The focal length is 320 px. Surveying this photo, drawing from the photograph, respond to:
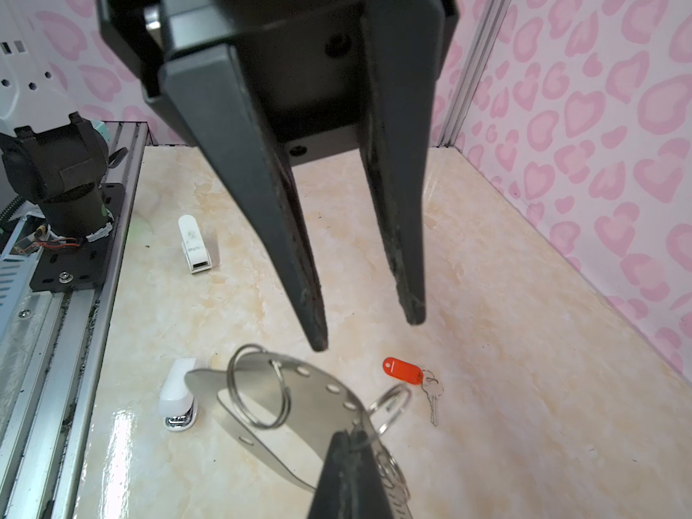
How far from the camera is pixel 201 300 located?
1.319 feet

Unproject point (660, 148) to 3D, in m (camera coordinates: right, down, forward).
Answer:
(0.462, -0.153, 0.471)

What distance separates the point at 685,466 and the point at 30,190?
0.769 metres

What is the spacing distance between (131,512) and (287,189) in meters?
0.307

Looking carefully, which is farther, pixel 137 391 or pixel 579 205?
pixel 579 205

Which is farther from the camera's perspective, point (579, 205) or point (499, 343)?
point (579, 205)

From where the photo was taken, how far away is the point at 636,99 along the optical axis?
0.495m

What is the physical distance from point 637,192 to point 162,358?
27.62 inches

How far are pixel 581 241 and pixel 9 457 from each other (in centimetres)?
80.5

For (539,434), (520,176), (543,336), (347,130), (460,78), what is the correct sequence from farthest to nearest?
1. (460,78)
2. (520,176)
3. (543,336)
4. (539,434)
5. (347,130)

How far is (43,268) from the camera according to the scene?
0.386 meters

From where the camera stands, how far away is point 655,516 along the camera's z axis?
31.2cm

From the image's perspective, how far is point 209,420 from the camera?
310 millimetres

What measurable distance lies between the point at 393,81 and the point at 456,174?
71.7cm

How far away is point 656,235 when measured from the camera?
1.581 feet

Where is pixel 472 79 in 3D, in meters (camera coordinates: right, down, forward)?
(0.304, -0.405, 0.780)

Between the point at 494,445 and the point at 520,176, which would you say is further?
the point at 520,176

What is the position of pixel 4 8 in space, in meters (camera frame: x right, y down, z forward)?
(-0.290, -0.199, 0.278)

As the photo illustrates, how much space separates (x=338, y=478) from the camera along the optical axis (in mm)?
73

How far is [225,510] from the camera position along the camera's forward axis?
265mm

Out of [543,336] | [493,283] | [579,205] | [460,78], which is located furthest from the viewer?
[460,78]

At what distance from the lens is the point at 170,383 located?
289mm

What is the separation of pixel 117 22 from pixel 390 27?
71 millimetres
